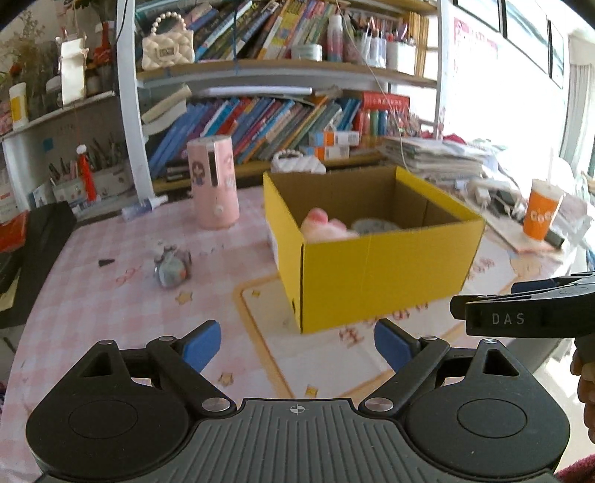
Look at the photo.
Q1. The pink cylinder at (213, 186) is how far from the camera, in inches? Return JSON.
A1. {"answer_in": 17.9}

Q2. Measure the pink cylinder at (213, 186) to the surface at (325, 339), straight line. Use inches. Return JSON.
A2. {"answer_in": 12.6}

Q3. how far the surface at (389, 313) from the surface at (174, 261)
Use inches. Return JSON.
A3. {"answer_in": 11.4}

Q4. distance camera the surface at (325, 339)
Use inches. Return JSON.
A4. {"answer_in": 11.6}

